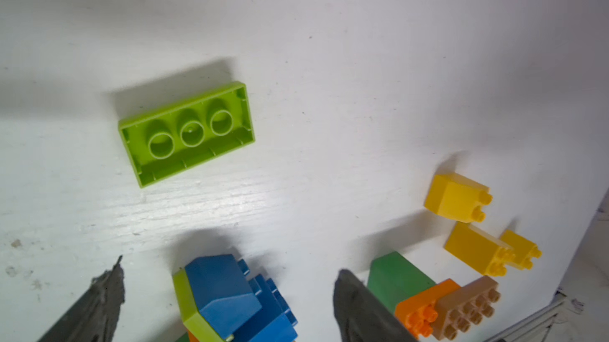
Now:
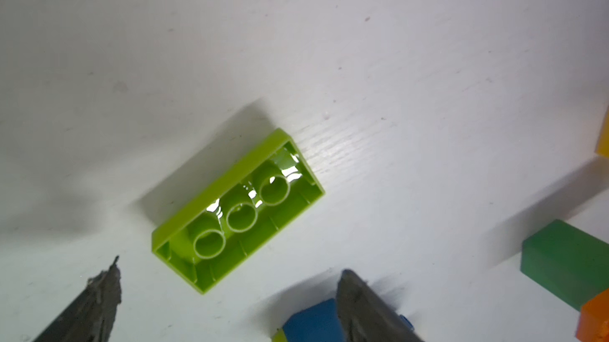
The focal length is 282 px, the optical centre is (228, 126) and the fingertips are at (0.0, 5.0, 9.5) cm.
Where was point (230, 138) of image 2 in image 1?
[201, 74]
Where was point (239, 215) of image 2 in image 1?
[189, 134]
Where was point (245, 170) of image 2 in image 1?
[205, 97]
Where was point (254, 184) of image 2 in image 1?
[207, 114]
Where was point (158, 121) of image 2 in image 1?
[155, 36]
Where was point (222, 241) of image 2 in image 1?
[172, 147]
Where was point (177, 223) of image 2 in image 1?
[141, 116]
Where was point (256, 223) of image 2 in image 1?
[201, 144]
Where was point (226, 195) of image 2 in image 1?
[186, 111]
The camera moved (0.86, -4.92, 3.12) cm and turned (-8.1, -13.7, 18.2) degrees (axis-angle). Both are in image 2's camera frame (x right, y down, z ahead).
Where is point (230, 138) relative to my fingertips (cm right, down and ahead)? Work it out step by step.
In image 1: (201, 74)
Lens distortion: small
With the camera's turn undone = (201, 74) rotated by (8.1, 13.7, -18.2) degrees = (246, 33)
Parallax in y = 33 - 138 = -105 px
Pixels from centre = 33 - 126 = -93 px
Depth = (focal length * move down - pixels from centre * move ahead) / parallax = (282 * (-4.92) - (-93) * 3.12) / (-105) = (-1387.44 - (-290.16)) / (-105) = -1097.28 / (-105) = 10.5 cm
Right of the camera = (x - centre x) * depth / focal length = (230 - 228) * 10.5 / 282 = 0.1 cm
Down from the camera = (y - centre y) * depth / focal length = (138 - 126) * 10.5 / 282 = 0.4 cm
Offset = (right, down, depth) - fingertips = (0.1, 0.4, 10.5) - (0.0, 5.0, 9.5) = (0.1, -4.6, 1.0) cm
Between the fingers? no
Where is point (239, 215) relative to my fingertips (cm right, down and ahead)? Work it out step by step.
In image 1: (189, 134)
Lens distortion: small
With the camera's turn undone = (189, 134) rotated by (8.1, 13.7, -18.2) degrees = (254, 96)
Parallax in y = 96 - 215 = -119 px
Pixels from centre = 96 - 126 = -30 px
Depth = (focal length * move down - pixels from centre * move ahead) / parallax = (282 * (-4.92) - (-30) * 3.12) / (-119) = (-1387.44 - (-93.6)) / (-119) = -1293.84 / (-119) = 10.9 cm
Right of the camera: about 0.4 cm
Down from the camera: about 3.2 cm
Offset = (right, down, depth) - fingertips = (0.4, 3.2, 10.9) - (0.0, 5.0, 9.5) = (0.4, -1.8, 1.4) cm
Between the fingers? no
